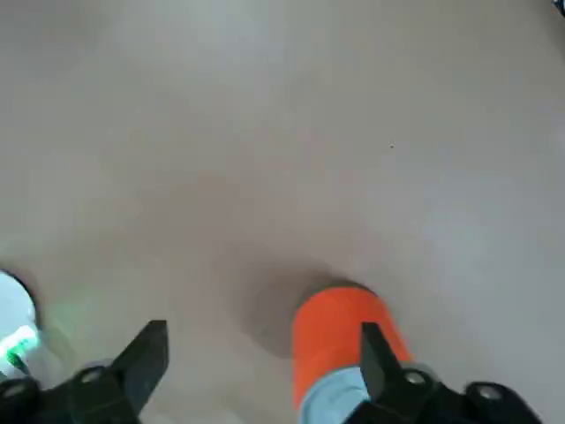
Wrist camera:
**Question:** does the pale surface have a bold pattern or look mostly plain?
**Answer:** mostly plain

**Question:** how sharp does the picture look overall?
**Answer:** it's a bit soft and blurry, without much fine detail.

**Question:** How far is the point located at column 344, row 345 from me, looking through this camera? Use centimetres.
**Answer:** ~44.3cm

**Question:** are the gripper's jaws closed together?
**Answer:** no, there's a wide gap between them.

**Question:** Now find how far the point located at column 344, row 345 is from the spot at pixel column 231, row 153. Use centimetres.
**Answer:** ~33.5cm

